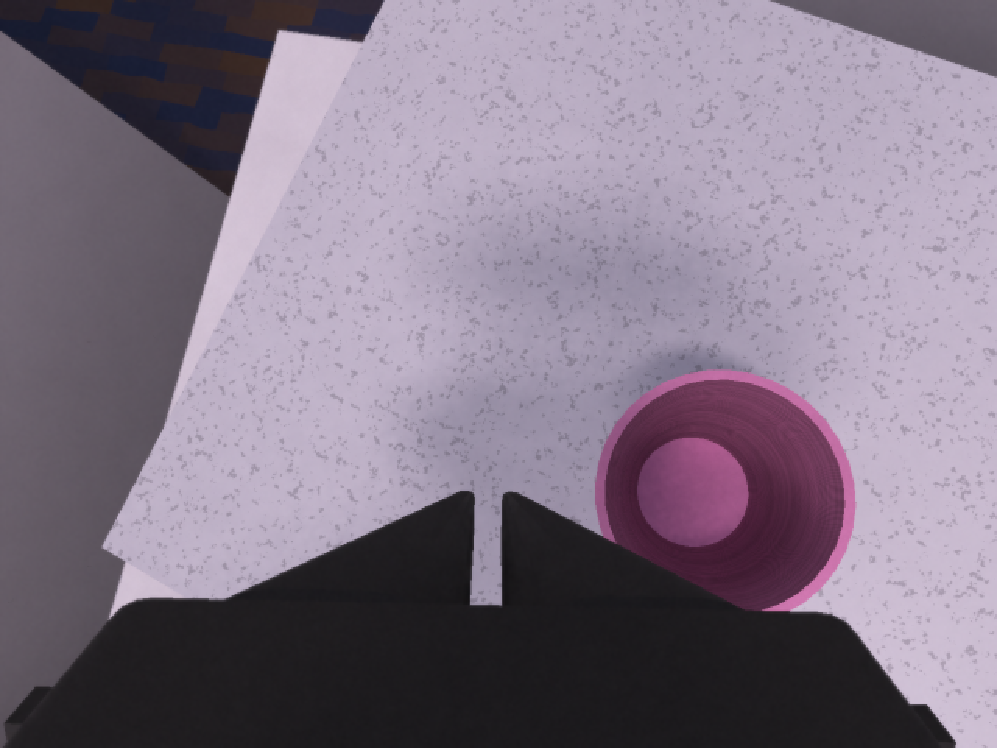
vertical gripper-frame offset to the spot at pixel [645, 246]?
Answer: Up by 1.7 cm
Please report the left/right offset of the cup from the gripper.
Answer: Right by 10.2 cm
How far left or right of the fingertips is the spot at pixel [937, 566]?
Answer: Right by 18.4 cm
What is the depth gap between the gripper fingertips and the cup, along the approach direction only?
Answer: ~19.0 cm
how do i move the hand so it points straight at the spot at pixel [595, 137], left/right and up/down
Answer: Right by 4.9 cm; up by 6.6 cm
